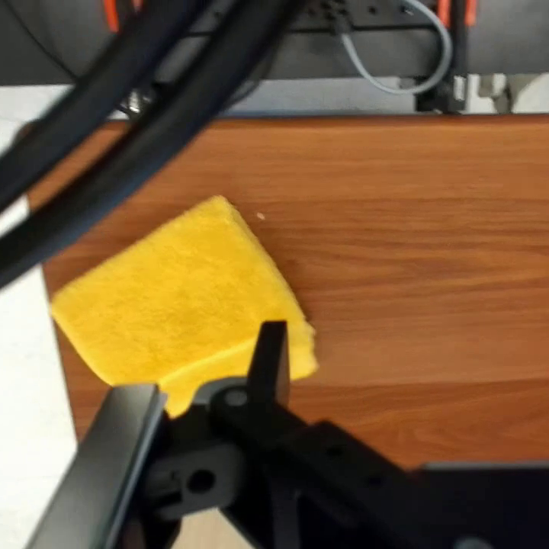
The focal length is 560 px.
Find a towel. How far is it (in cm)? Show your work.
Location: (159, 315)
Edges: (104, 381), (279, 273)
Apparent size = √((279 - 104)² + (381 - 273)²) = 206 px
Physical size ≈ 17.5 cm
Depth = focal length × physical size / apparent size = 560 × 17.5 / 206 = 47.6 cm
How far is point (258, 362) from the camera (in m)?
0.134
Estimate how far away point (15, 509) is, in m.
1.379
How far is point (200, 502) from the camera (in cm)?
11.3
